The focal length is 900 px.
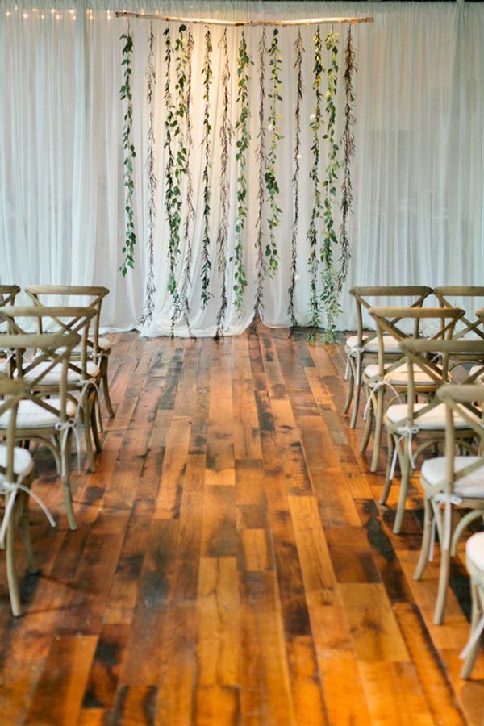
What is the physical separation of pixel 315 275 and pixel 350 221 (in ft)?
2.31

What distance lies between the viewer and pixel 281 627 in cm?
312

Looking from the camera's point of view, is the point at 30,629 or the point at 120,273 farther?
the point at 120,273

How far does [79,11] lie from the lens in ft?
25.6

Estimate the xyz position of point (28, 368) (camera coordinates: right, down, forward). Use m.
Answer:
(-0.93, 0.02, 3.92)

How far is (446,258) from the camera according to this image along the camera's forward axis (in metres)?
8.23

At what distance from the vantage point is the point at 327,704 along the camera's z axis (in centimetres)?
267

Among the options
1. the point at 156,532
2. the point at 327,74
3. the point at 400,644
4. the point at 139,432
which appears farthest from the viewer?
the point at 327,74

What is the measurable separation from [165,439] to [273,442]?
24.4 inches

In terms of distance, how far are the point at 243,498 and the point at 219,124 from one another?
15.3 feet

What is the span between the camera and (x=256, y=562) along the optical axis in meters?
3.61

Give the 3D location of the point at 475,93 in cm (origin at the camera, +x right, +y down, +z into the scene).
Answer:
(209, -241, 806)

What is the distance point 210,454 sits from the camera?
16.2 ft

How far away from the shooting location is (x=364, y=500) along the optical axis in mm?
4277

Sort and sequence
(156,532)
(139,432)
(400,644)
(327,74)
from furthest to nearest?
(327,74) > (139,432) > (156,532) > (400,644)

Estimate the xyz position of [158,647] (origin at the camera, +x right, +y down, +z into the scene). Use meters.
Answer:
(-0.28, 0.94, 2.98)

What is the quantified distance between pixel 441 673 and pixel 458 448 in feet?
6.47

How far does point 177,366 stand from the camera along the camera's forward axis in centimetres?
700

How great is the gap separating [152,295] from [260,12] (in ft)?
8.84

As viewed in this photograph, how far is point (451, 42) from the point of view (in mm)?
8023

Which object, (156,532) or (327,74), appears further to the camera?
(327,74)

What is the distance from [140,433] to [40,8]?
4431 millimetres

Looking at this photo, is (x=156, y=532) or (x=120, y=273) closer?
(x=156, y=532)
